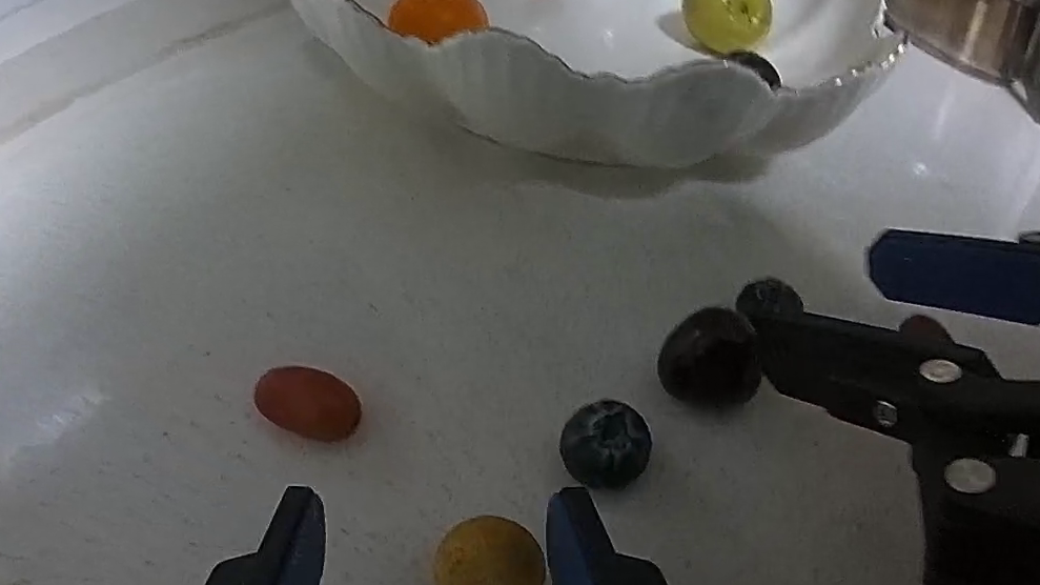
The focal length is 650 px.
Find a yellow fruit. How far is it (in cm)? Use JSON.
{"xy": [491, 570], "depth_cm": 12.2}
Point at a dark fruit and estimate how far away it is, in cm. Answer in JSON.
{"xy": [707, 361], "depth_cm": 15.4}
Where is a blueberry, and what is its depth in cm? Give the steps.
Position in the image: (608, 438)
Edge pixels: (573, 478), (637, 414)
Apparent size = sqrt((637 - 573)^2 + (478 - 414)^2) = 91 px
Real size ≈ 2.2 cm
Distance = focal length * real size / apparent size = 650 * 2.2 / 91 = 15.7 cm
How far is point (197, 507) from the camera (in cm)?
15.2
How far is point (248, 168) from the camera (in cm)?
24.5
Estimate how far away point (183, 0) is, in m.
0.314
